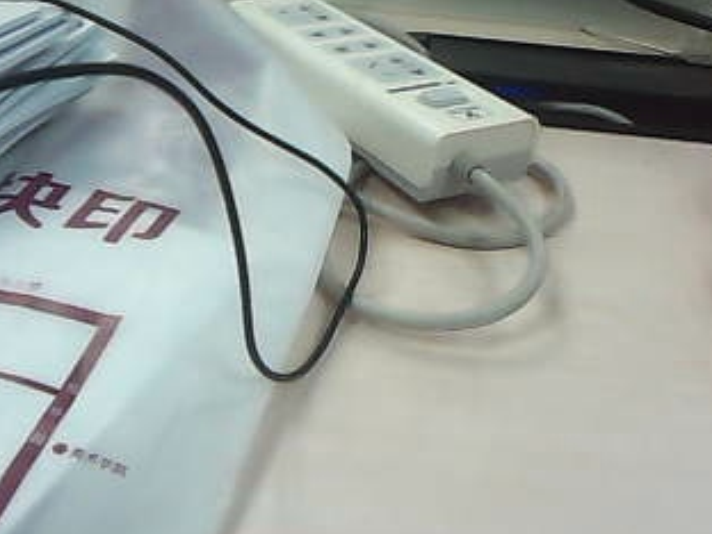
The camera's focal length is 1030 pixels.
<question>Is the power strip near (384, 94) in excess of 0.74 meters from the lens? Return a boolean.</question>
<answer>False</answer>
<question>How far from the camera would you say pixel (587, 489) is? Round it.</question>
<answer>0.32 meters.</answer>
<question>What distance is pixel (115, 350) from the camera at? Round it.</question>
<answer>0.31 meters.</answer>
<question>Judge whether pixel (370, 149) lies more than 1 meter away from the camera. Return a boolean.</question>
<answer>False</answer>
<question>Which is the far one, pixel (619, 482) or pixel (621, 172)?</question>
<answer>Pixel (621, 172).</answer>
<question>Along the viewing direction, how far away is pixel (471, 311)? Round it.</question>
<answer>0.38 meters.</answer>
